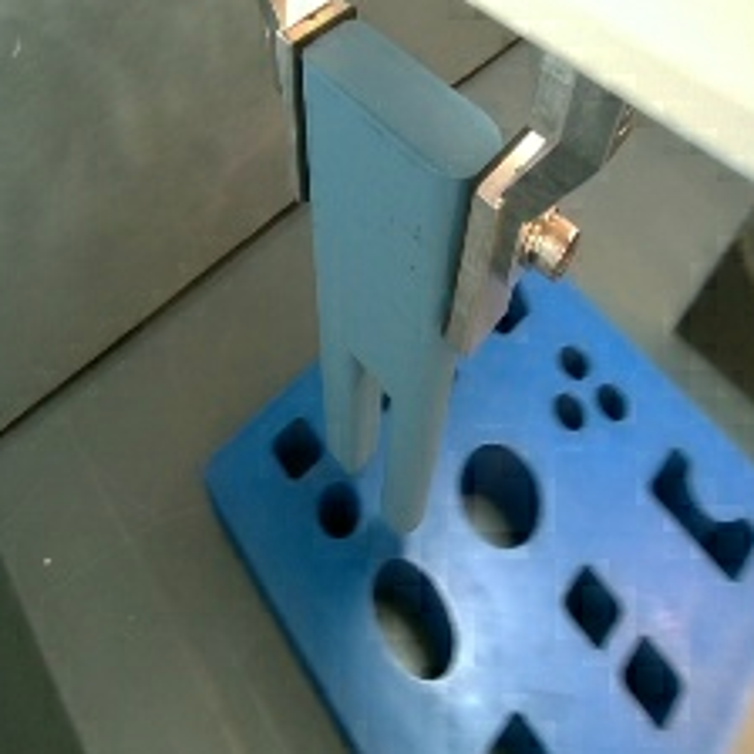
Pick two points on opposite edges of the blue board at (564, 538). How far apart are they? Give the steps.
Real span ≈ 24.4 cm
Edge pixels: (314, 682), (729, 445)
Span in the image = √((729 - 314)² + (682 - 445)²) = 478 px
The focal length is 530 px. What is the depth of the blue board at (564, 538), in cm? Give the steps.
Depth = focal length · real span / span in the image = 530 · 24.4 / 478 = 27.1 cm
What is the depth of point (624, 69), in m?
0.07
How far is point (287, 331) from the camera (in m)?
0.37
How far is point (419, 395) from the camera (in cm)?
16.9
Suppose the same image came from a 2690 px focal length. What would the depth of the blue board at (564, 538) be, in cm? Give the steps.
Depth = focal length · real span / span in the image = 2690 · 24.4 / 478 = 137.3 cm
